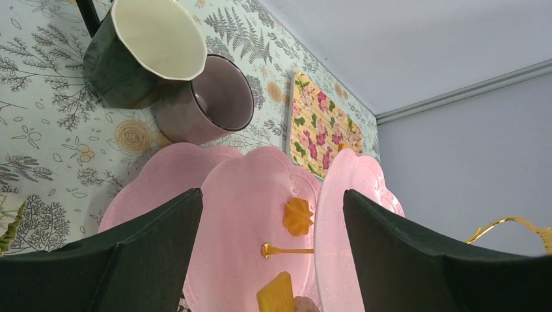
<question>To place a caption next to the mauve mug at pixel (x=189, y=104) inside the gap between the mauve mug and the gripper, should it sit to the left or right of the mauve mug?</question>
<answer>right</answer>
<question>If a detector's box for the flower-shaped orange sweet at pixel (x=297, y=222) landed squarely on the mauve mug, is the box displaced to the left or right of where it belongs?</question>
<answer>left</answer>
